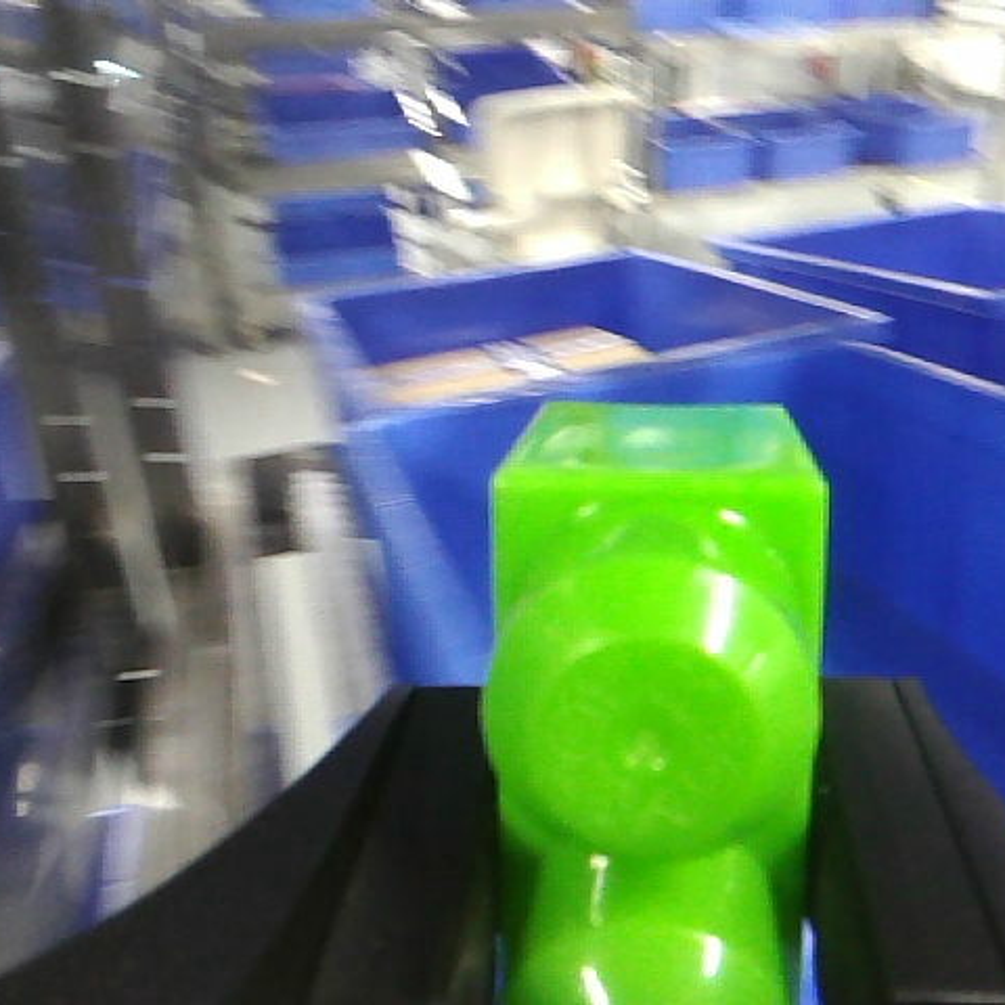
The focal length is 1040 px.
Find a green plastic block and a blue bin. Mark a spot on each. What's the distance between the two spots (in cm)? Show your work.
Green plastic block: pixel (662, 534), depth ≈ 9.5 cm
Blue bin: pixel (991, 315), depth ≈ 73.4 cm
Difference in the image plane ≈ 27.0 cm
Depth difference = 73.4 − 9.5 = 63.9 cm
Straight-line distance = √(difference in the image plane² + depth difference²) = √(27.0² + 63.9²) = 69.4 cm
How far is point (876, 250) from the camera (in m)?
1.101
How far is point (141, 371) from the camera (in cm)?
72.7
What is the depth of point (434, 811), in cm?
9.1
